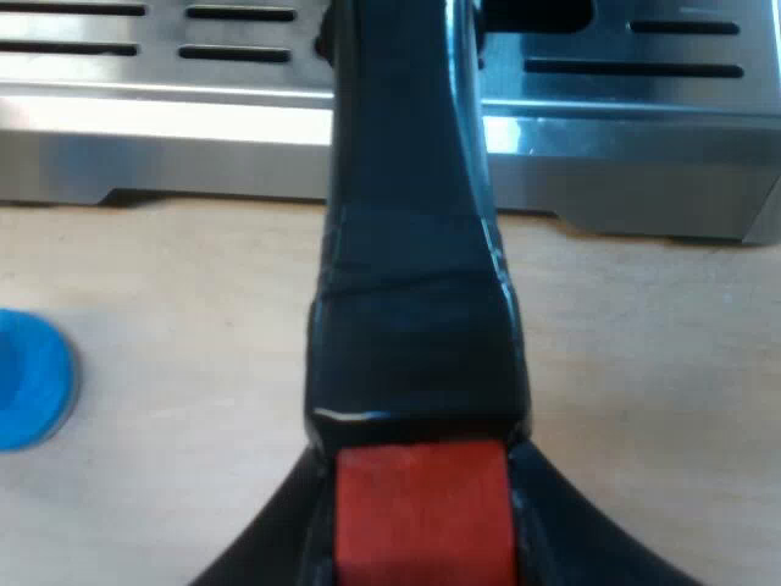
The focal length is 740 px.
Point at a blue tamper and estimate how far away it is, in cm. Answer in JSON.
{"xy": [27, 379], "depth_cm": 25.0}
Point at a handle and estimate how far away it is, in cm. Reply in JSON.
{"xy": [409, 244], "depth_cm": 9.3}
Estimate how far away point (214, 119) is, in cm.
23.7
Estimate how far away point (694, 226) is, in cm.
25.2
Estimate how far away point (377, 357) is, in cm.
8.6
